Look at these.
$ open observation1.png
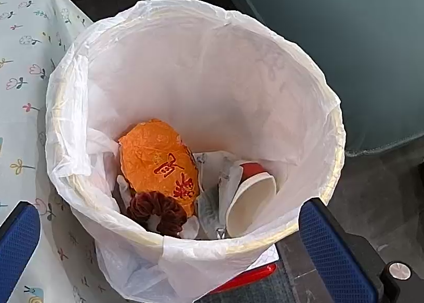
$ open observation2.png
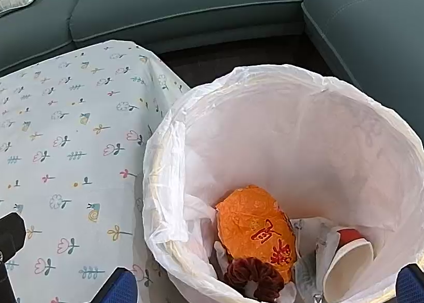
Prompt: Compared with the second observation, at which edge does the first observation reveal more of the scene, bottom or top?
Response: Bottom.

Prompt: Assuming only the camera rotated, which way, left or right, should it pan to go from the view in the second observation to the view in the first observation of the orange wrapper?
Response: Right.

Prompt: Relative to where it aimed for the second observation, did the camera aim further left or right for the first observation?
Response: Right.

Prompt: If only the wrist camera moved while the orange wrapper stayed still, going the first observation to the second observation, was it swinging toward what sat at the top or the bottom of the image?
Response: The top.

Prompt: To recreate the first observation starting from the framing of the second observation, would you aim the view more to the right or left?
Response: Right.

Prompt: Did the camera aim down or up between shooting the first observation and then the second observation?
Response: Up.

